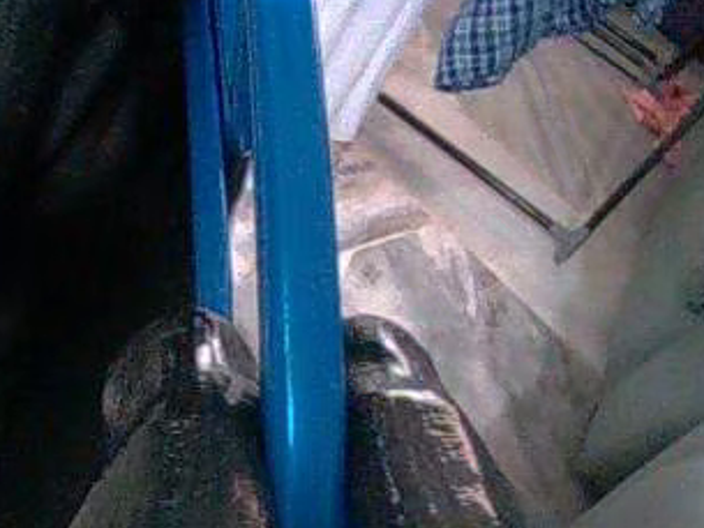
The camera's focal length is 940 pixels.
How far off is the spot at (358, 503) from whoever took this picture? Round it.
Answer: 7 cm
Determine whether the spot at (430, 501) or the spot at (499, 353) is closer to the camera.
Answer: The spot at (430, 501)
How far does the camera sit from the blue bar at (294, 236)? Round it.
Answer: 8 cm
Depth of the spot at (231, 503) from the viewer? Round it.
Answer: 6 cm
